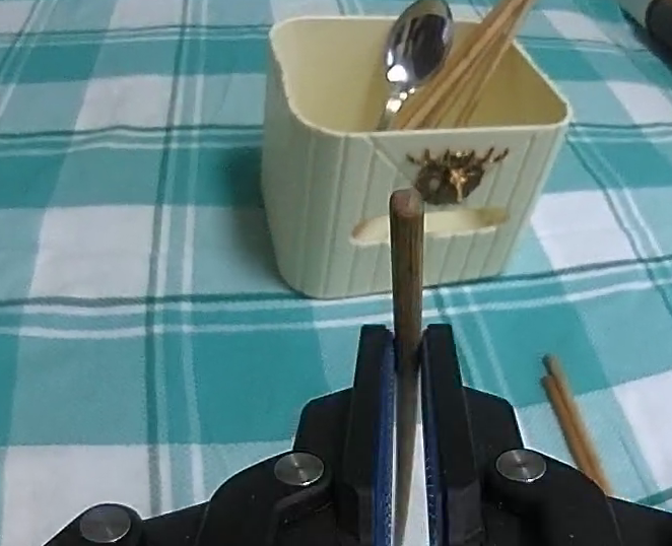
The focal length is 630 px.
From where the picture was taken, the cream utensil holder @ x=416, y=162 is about 31 centimetres away.
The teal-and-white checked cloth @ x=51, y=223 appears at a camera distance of 39 centimetres.
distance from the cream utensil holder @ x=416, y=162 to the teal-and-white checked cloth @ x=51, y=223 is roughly 25 centimetres
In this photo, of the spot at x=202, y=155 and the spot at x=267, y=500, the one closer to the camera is the spot at x=267, y=500.
